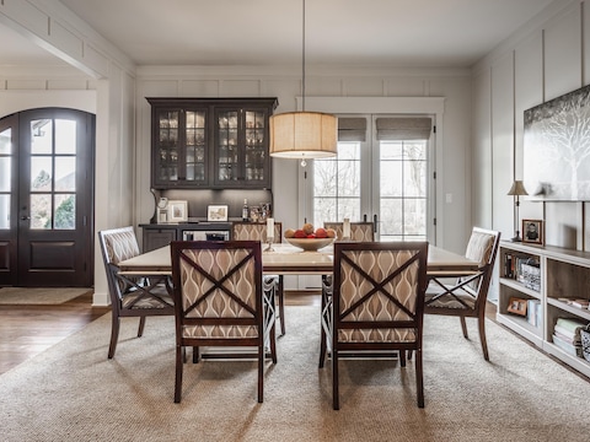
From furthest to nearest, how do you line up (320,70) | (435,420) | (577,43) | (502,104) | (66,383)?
(320,70)
(502,104)
(577,43)
(66,383)
(435,420)

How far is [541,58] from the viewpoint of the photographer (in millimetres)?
3806

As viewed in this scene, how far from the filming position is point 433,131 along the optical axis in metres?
5.36

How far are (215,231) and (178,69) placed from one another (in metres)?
2.08

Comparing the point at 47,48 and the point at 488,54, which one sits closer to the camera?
the point at 47,48

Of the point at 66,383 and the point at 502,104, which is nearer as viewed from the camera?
the point at 66,383

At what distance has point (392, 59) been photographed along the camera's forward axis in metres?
5.09

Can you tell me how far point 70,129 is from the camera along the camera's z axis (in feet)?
18.4

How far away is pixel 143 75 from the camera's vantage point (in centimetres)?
540

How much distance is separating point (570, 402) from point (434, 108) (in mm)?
3843

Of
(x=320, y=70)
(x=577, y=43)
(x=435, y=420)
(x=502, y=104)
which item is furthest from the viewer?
(x=320, y=70)

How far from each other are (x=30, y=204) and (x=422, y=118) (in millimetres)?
5079

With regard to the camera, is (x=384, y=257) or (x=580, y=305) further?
(x=580, y=305)

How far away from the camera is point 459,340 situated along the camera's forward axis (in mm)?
3343

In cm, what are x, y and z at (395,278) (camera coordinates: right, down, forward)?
(52, 29, 223)

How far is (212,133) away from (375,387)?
3546 millimetres

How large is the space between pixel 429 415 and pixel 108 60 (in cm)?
456

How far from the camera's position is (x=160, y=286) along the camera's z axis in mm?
3272

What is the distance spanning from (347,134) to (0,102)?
441 cm

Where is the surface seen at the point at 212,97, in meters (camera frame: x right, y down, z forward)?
(-0.99, -1.48, 5.23)

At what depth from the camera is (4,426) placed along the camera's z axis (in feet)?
6.87

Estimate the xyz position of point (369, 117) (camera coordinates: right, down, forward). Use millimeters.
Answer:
(923, -1285, 5356)

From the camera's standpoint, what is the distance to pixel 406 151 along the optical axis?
5375 mm
